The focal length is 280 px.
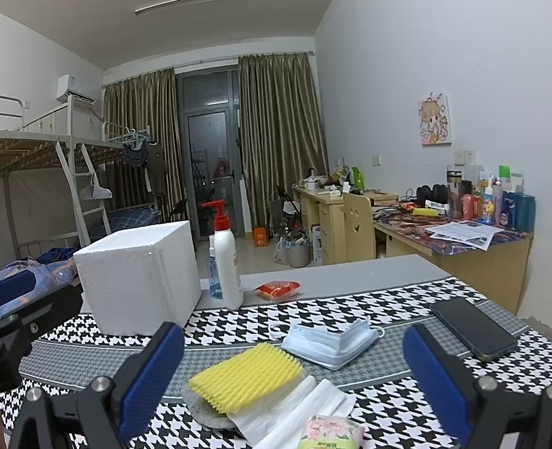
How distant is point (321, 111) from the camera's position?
376.0 centimetres

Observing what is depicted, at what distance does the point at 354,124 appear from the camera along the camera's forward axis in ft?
8.642

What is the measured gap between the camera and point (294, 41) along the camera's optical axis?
11.591 feet

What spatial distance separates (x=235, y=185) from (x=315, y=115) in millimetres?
1544

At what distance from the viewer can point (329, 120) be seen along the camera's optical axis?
3.480m

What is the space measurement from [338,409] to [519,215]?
41.81 inches

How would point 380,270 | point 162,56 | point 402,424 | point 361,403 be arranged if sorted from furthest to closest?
point 162,56 > point 380,270 > point 361,403 > point 402,424

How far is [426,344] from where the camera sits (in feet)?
0.275

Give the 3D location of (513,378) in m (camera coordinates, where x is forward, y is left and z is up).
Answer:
(0.197, -0.283, -0.179)

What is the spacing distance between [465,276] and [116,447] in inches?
36.28

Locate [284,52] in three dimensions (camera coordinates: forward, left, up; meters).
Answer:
(3.556, -0.094, 2.571)

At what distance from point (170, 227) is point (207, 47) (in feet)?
13.339

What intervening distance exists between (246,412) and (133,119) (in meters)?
4.318

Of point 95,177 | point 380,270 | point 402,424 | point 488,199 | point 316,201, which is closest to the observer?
point 402,424

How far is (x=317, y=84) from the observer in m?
3.700

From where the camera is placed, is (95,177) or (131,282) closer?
(131,282)

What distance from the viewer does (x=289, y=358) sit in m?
0.281

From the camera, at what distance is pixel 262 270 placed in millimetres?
2703

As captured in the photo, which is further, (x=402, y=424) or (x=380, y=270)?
(x=380, y=270)

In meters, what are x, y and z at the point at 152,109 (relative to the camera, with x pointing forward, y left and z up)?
(3.517, 1.812, 1.702)

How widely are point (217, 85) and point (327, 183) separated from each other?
230.8 cm

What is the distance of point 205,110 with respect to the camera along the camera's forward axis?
12.445 feet

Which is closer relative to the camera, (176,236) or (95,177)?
(176,236)
